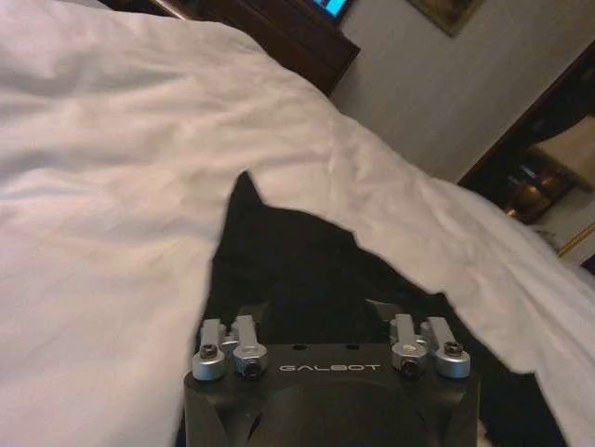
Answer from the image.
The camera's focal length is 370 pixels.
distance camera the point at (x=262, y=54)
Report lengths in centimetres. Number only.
131.3
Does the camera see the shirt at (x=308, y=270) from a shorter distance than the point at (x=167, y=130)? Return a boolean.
true
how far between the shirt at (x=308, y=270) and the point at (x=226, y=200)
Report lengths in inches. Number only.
4.4
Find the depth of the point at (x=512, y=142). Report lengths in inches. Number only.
128.4
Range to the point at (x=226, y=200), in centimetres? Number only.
37.6
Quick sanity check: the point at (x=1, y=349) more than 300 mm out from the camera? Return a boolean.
false
